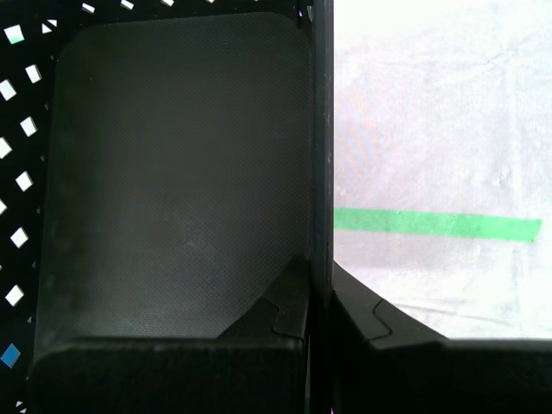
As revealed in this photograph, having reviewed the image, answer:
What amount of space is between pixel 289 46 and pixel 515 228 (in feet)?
0.760

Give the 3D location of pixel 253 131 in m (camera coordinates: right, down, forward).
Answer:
(-0.013, -0.036, 0.154)

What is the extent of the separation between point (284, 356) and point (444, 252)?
0.269 meters

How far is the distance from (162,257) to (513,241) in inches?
10.31

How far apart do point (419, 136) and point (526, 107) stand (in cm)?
9.3

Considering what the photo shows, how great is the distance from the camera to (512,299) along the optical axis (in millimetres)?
252

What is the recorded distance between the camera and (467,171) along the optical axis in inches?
11.04

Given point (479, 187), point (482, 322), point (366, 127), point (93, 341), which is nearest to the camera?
point (93, 341)

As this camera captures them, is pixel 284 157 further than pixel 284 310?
Yes

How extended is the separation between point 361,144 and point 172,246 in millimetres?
205

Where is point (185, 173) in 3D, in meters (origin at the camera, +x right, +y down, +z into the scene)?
(-0.046, -0.017, 0.157)

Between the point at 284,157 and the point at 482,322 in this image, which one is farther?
the point at 482,322

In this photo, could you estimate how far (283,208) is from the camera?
0.484 feet

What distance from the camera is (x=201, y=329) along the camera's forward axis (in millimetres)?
149

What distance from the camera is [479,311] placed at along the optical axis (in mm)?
253

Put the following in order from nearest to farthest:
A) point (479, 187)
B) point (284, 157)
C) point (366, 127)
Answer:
point (284, 157), point (479, 187), point (366, 127)

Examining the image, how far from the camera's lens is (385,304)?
0.071 meters

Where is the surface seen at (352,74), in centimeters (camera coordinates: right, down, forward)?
(6.8, -12.9, 31.9)

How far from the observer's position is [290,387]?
0.036 meters

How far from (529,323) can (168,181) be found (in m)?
0.272

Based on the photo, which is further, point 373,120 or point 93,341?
point 373,120

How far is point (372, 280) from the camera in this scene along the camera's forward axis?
27.1 centimetres

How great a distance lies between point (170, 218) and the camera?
156 mm
